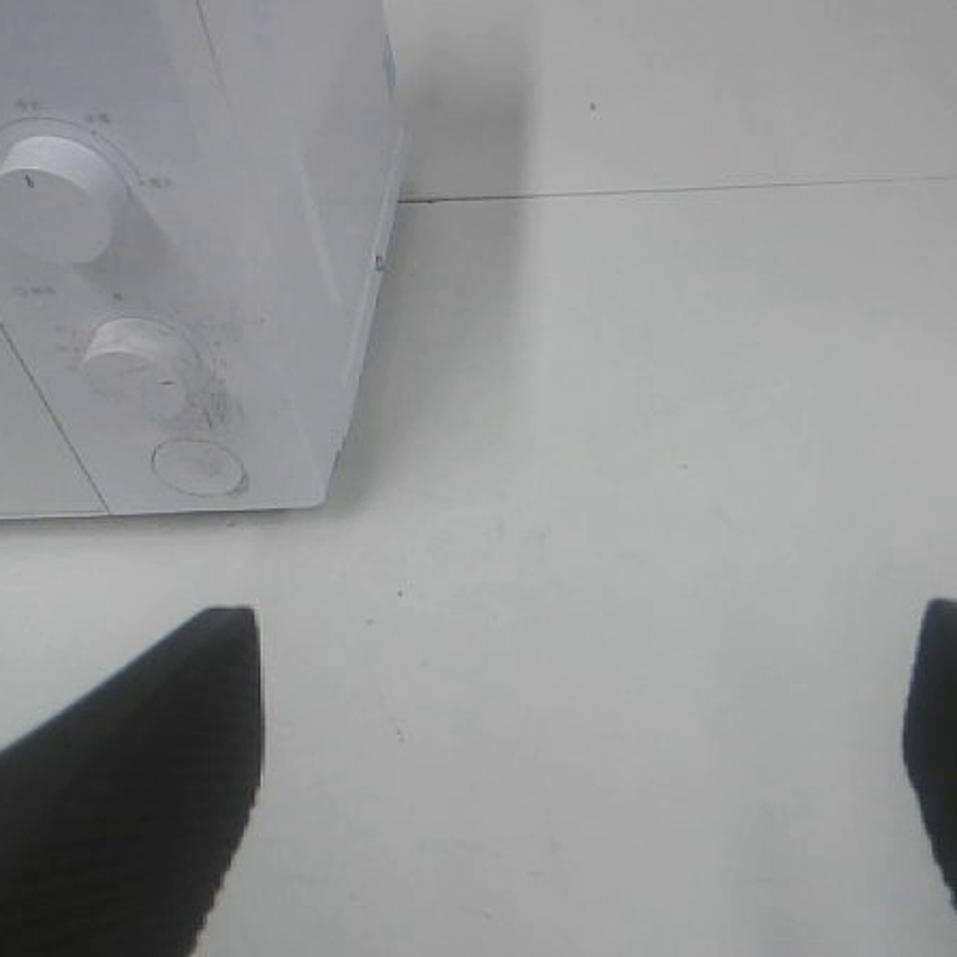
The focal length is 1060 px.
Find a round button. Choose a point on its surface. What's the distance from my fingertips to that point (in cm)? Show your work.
Where the fingertips would meet: pixel (587, 682), depth ≈ 12.0 cm
Round button: pixel (56, 193), depth ≈ 32.0 cm
Ahead = object depth − fingertip depth = 32.0 − 12.0 = 20.0 cm
Right of the fingertips ≈ -15.7 cm
Down from the fingertips ≈ -9.4 cm
Distance = √(ahead² + right² + down²) = √(20.0² + (-15.7)² + (-9.4)²) = 27.1 cm
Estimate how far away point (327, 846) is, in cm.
37.5
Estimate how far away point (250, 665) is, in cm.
11.7
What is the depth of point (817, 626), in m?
0.429
